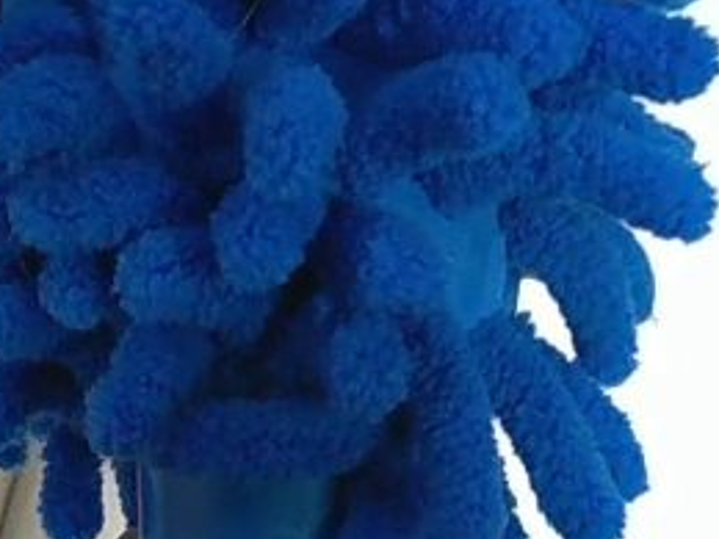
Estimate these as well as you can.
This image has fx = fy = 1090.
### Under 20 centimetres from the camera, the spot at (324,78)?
Yes

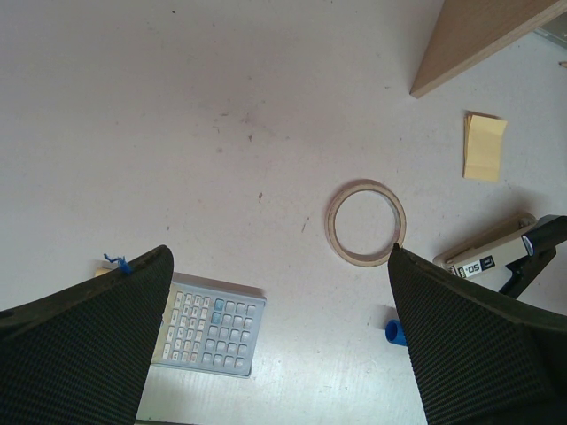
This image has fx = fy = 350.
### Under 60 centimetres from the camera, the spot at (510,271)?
Yes

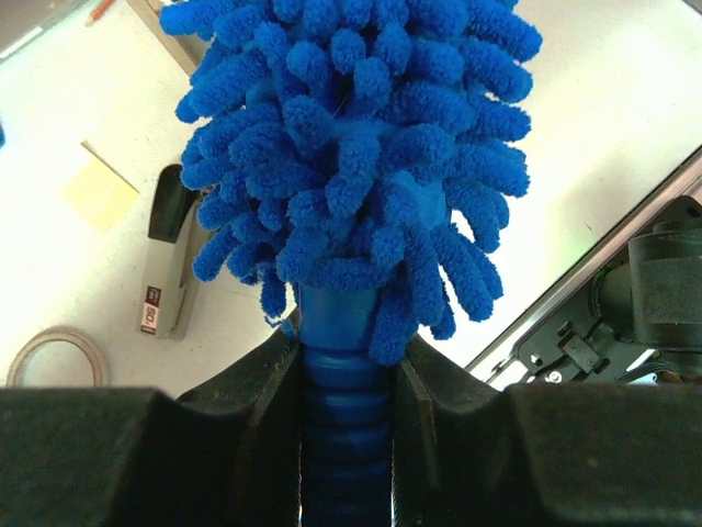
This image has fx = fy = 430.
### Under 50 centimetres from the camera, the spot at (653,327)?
Yes

